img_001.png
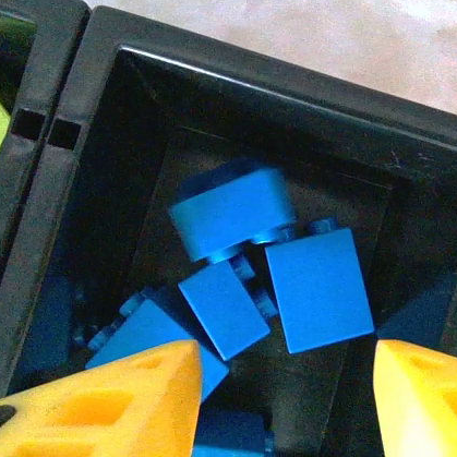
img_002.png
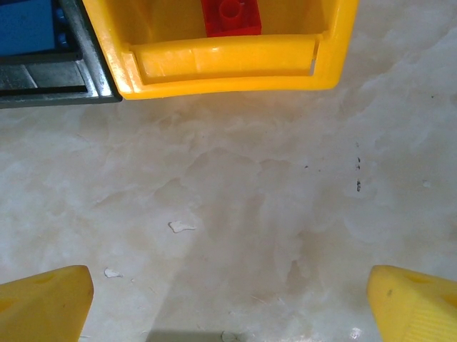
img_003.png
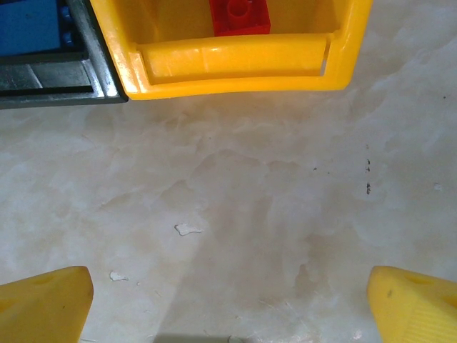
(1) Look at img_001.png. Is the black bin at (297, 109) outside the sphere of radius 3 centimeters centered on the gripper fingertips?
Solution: Yep.
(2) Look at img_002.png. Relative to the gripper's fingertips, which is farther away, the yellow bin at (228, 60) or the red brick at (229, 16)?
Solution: The red brick.
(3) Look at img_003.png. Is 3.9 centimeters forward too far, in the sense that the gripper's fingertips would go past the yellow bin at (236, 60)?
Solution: Nope.
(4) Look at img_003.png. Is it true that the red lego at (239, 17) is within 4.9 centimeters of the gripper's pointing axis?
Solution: Nope.
